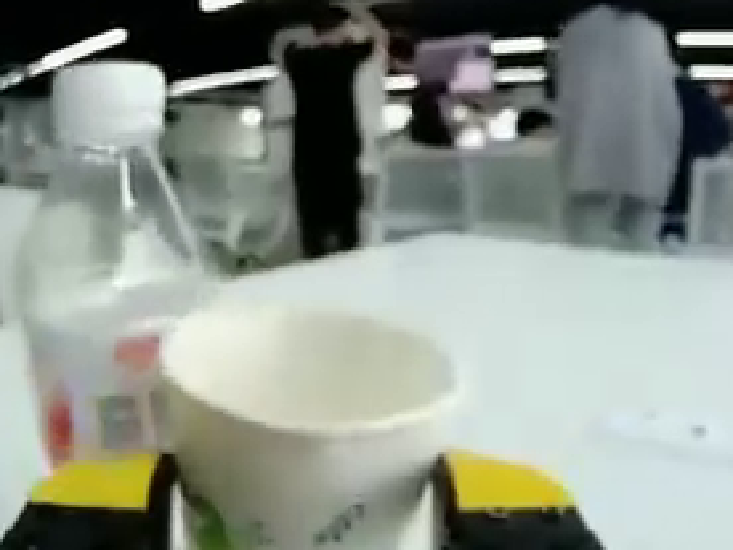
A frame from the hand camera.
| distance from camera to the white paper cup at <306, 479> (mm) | 97 |
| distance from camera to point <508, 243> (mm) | 935 |
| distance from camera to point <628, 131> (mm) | 1740 |
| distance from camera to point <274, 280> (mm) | 661 |
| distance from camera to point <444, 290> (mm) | 615 |
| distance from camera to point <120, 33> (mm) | 4478 |
